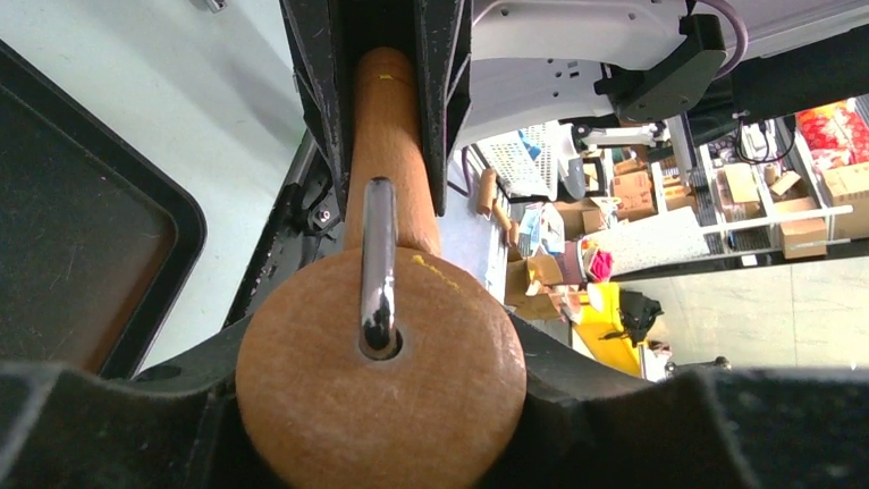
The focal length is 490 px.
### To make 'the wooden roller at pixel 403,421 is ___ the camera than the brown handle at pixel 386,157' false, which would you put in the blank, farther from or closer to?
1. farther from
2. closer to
1

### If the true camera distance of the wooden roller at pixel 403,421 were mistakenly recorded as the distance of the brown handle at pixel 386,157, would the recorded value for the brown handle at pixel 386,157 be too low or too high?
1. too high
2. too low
2

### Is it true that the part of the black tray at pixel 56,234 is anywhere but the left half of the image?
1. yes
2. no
2

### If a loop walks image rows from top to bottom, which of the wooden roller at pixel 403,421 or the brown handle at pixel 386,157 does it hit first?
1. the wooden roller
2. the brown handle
2

